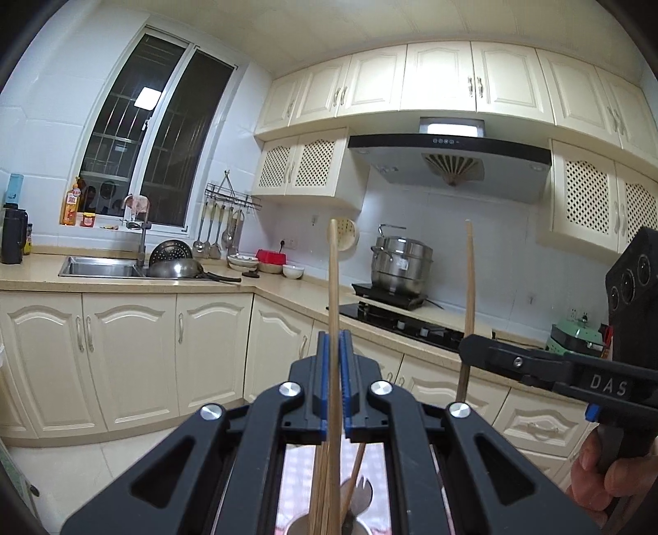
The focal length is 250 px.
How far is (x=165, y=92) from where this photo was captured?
1.022 meters

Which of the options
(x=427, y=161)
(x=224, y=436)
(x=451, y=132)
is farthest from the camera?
(x=427, y=161)

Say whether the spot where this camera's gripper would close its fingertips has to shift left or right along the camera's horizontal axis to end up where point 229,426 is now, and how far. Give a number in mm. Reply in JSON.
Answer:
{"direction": "left", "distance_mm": 33}

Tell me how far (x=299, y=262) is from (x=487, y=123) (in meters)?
1.511

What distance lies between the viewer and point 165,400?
90.8cm

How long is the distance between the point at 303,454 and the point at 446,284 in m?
1.176

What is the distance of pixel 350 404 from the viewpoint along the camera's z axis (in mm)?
74

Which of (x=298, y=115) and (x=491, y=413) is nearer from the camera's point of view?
(x=491, y=413)

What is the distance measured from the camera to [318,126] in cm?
132.9

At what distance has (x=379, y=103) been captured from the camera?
1.037 metres

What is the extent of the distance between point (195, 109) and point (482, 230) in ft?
6.313

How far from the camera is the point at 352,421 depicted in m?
0.067

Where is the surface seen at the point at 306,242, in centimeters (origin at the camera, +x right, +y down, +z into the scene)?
(-18.5, -23.8, 181.6)

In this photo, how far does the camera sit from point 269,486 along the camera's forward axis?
0.138 ft

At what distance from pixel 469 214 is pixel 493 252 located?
24.5 centimetres

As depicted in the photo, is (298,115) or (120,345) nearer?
(120,345)

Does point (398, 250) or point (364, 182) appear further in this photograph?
point (364, 182)

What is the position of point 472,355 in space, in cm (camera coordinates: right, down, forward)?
(8.0, 4.6, 12.3)

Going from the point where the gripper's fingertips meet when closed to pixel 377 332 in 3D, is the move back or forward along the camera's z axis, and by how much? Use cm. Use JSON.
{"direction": "forward", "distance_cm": 76.4}

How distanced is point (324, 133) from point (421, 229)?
0.811 m

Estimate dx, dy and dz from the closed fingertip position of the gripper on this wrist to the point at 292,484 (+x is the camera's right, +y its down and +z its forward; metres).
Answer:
(-0.058, 0.275, 0.145)

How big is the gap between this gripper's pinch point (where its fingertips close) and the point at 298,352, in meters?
1.014

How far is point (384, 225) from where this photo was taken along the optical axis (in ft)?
3.783

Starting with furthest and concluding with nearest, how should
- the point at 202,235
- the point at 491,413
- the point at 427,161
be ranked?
the point at 202,235
the point at 427,161
the point at 491,413

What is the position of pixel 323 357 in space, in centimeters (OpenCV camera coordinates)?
(-0.3, 3.4, 10.1)

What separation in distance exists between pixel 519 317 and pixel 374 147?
1.103 meters

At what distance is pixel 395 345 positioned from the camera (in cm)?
83.8
